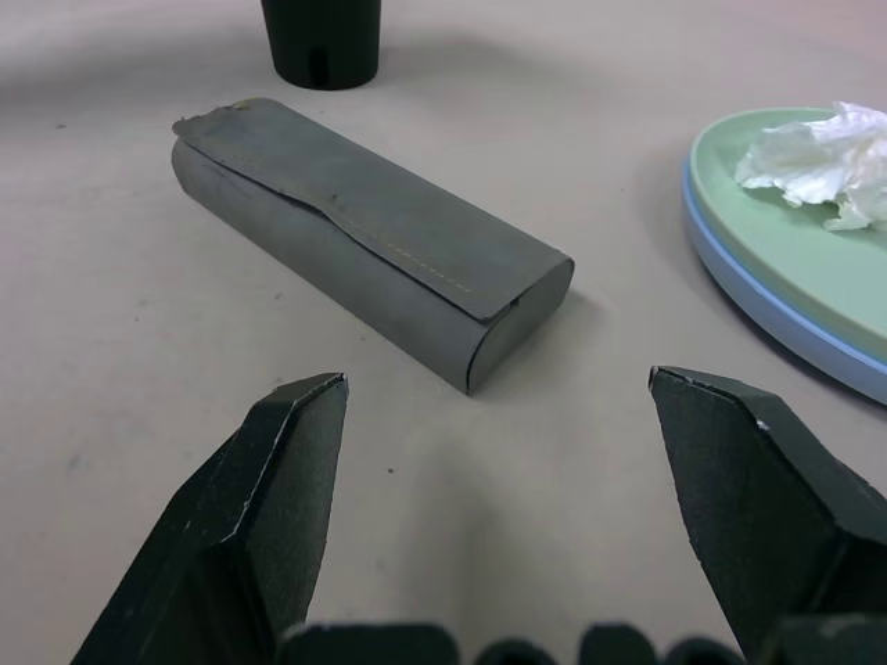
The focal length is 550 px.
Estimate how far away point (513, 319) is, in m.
0.161
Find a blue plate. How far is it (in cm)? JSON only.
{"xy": [756, 290], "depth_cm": 17.3}
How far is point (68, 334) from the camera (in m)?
0.173
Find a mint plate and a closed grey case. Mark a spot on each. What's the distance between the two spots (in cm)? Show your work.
Mint plate: pixel (790, 250), depth ≈ 22.1 cm
Closed grey case: pixel (367, 229), depth ≈ 17.1 cm
Offset in the image plane ≈ 16.5 cm
Depth offset = 22.1 − 17.1 = 5.0 cm
Total distance = √(offset in the image plane² + depth offset²) = √(16.5² + 5.0²) = 17.2 cm
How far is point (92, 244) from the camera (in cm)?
20.1
